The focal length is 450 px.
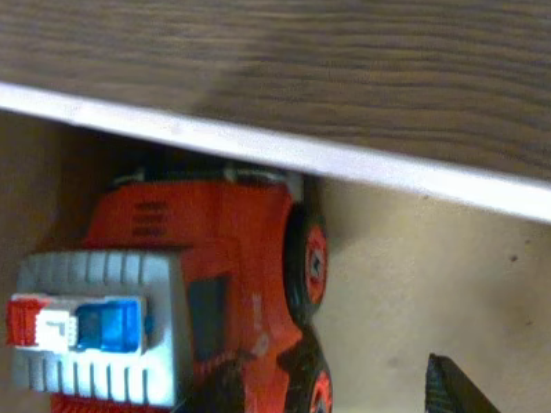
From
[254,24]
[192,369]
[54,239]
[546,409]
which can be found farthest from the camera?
[54,239]

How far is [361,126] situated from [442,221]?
0.04 meters

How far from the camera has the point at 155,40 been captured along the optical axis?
0.545 ft

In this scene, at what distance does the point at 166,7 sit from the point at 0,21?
0.249ft

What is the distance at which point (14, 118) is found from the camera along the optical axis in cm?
19.1

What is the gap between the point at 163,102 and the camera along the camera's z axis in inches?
6.50

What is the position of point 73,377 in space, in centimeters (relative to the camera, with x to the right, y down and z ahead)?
(-4.0, 3.5, 9.3)

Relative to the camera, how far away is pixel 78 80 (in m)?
0.18

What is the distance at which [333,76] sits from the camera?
0.14 metres

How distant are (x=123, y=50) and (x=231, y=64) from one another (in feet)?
0.15

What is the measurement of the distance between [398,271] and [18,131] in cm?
15.9

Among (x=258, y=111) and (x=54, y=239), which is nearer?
(x=258, y=111)

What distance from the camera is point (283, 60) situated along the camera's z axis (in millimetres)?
148

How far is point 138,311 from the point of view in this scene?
88mm

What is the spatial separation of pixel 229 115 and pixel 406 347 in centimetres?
9.7

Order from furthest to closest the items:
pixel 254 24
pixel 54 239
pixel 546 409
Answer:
pixel 54 239 > pixel 254 24 > pixel 546 409

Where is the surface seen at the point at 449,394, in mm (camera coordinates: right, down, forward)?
(31, 33, 76)

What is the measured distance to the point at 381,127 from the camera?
13.8 cm

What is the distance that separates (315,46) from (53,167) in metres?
0.11

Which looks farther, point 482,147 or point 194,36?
point 194,36

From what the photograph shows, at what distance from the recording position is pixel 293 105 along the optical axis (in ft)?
0.48

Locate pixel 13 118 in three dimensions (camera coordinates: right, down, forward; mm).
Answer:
(-104, -35, 191)

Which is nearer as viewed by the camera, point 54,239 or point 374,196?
point 374,196
